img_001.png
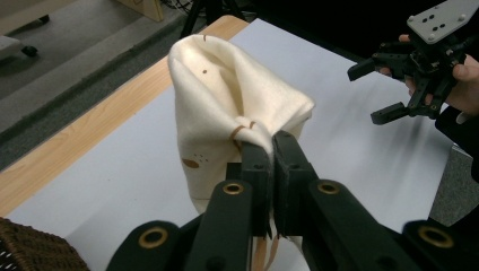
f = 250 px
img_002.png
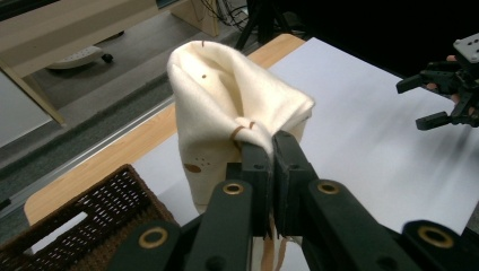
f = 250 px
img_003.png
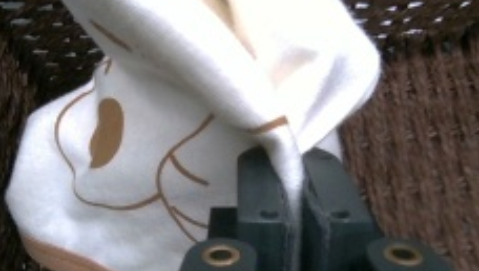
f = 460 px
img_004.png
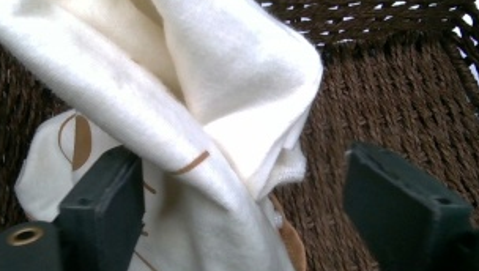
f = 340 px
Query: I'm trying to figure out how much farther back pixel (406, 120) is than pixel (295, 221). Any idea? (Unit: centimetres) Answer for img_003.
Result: Close to 12.2 cm.
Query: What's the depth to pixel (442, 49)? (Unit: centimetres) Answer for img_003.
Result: It's roughly 23.0 cm from the lens.
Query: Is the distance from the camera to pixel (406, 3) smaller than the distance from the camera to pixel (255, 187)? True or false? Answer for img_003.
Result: False
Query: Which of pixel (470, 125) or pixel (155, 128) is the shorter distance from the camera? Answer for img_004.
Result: Pixel (155, 128) is in front.
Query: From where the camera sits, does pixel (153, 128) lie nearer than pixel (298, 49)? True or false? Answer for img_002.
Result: True
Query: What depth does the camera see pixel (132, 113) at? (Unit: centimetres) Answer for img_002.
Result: Around 141.1 cm.
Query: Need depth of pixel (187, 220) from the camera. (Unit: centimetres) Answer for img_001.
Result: About 35.8 cm from the camera.
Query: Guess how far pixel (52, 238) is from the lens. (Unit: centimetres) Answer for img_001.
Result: Around 31.1 cm.
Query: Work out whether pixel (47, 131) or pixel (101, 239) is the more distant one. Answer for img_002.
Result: Pixel (47, 131) is further.
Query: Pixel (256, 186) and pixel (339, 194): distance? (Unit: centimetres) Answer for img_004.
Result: Around 11.2 cm.
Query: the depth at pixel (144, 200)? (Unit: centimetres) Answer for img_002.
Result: It's about 42.3 cm away.
